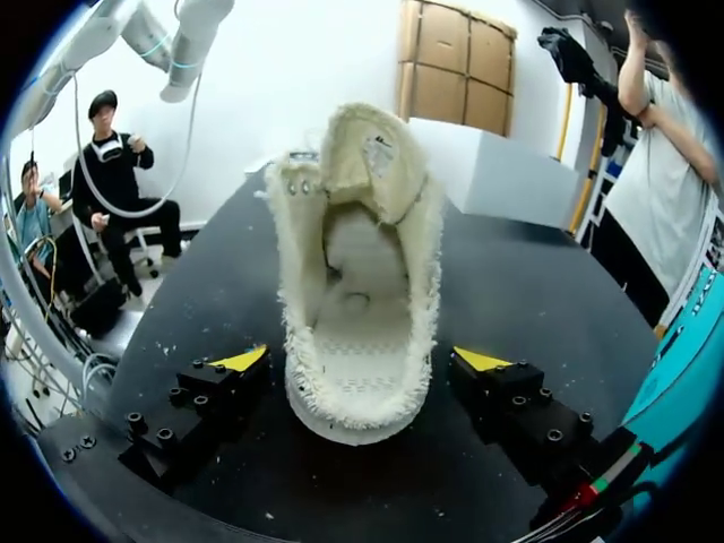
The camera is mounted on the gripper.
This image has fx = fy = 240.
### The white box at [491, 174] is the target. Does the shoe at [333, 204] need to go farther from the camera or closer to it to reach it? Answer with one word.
Farther.

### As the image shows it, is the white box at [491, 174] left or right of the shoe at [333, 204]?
Right.

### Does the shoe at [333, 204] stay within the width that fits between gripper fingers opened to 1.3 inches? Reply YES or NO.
NO.

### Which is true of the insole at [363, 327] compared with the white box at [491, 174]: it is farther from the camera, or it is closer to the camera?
Closer.

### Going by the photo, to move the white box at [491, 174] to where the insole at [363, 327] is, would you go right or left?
Left.

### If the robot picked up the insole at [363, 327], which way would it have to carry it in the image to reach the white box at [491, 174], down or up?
Up.

